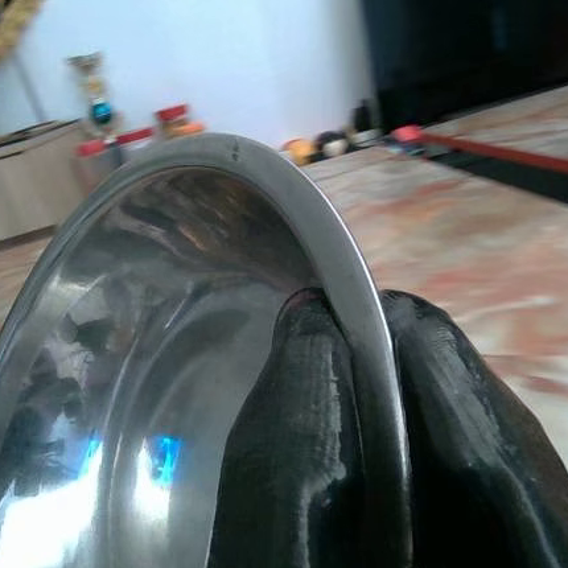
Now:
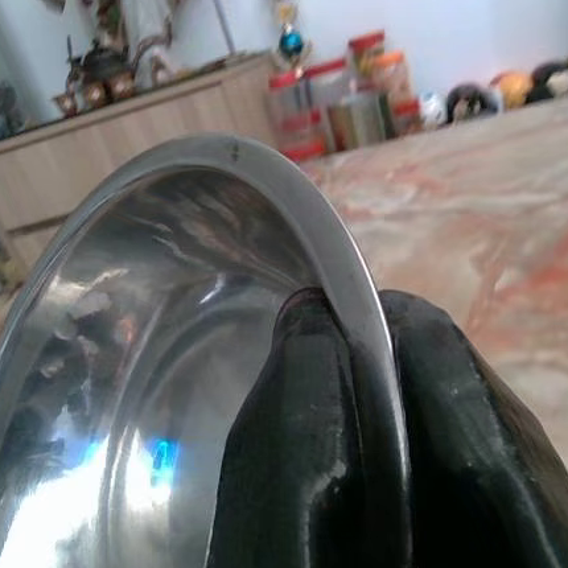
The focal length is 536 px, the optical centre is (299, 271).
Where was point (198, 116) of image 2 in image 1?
[5, 181]
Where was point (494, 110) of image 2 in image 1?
hidden
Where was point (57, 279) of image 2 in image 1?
moved
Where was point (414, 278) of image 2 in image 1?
hidden
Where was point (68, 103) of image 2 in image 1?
out of view
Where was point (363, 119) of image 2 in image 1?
hidden
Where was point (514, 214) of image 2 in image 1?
hidden
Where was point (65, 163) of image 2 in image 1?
out of view
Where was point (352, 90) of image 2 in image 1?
hidden
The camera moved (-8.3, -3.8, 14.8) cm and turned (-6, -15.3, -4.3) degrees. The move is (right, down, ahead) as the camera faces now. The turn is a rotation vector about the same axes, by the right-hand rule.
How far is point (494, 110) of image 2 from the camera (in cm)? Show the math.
Match in image 1: hidden, so can't triangulate
Estimated depth ≈ 117.7 cm
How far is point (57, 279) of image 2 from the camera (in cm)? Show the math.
Match in image 1: it moved, so can't triangulate
Estimated depth ≈ 17.6 cm
